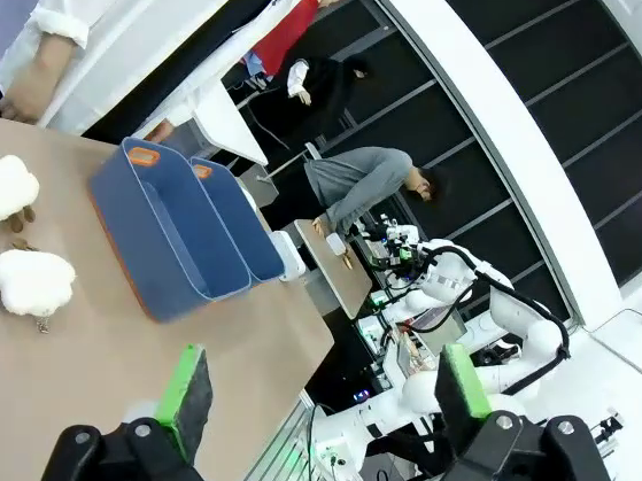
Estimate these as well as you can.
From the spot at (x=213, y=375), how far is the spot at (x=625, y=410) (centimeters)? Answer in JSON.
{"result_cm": 327.1}

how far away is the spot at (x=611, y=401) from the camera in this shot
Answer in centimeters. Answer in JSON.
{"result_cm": 260.2}

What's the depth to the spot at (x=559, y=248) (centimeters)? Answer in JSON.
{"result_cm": 399.0}

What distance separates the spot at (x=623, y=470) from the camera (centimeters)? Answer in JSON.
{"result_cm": 189.6}

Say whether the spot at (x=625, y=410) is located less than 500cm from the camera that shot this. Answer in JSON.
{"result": true}

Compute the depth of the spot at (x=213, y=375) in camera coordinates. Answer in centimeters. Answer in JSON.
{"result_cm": 60.7}

